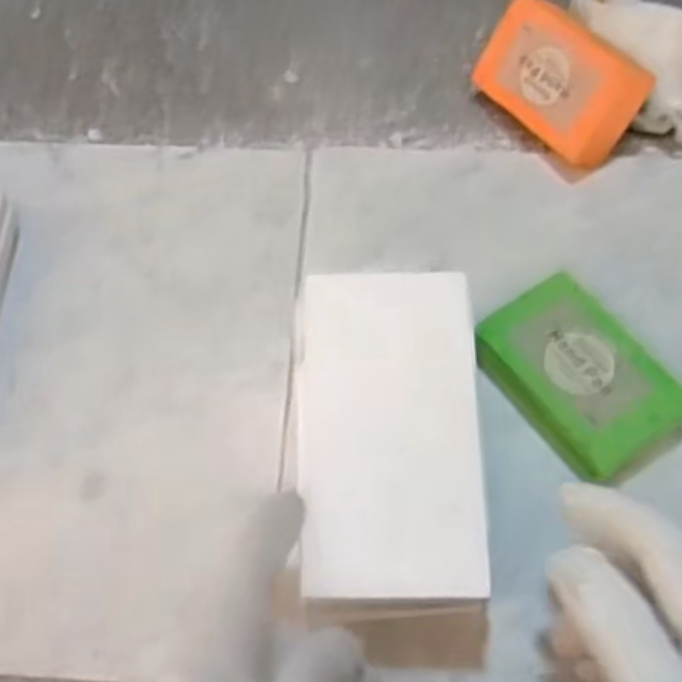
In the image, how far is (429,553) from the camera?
0.385m

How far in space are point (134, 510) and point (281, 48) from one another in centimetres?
32.1

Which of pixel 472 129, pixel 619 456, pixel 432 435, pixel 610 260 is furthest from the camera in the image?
pixel 472 129

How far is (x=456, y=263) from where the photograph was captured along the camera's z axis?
530 millimetres

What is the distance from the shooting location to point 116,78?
610mm

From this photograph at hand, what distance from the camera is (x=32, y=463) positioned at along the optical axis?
0.474 m

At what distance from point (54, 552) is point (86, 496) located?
3.0cm

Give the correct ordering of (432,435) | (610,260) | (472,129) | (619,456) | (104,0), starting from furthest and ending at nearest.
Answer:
(104,0)
(472,129)
(610,260)
(619,456)
(432,435)

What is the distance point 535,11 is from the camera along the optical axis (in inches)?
22.01

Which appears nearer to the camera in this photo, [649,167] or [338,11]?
[649,167]

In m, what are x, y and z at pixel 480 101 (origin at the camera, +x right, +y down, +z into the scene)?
(0.086, -0.149, 0.593)

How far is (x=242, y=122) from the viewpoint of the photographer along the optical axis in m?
0.594

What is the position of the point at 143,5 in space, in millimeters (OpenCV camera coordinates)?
(-135, -229, 643)

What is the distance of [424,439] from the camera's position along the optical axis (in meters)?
0.409

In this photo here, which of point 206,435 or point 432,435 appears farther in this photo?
point 206,435

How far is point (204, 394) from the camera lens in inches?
19.22

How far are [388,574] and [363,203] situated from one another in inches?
9.39

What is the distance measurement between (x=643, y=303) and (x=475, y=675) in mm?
213

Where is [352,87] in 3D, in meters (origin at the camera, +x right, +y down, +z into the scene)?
(0.008, -0.161, 0.606)

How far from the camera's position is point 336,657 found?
35.5 cm

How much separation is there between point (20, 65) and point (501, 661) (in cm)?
47.1

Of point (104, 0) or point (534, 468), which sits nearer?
point (534, 468)

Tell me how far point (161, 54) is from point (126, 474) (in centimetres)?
29.4
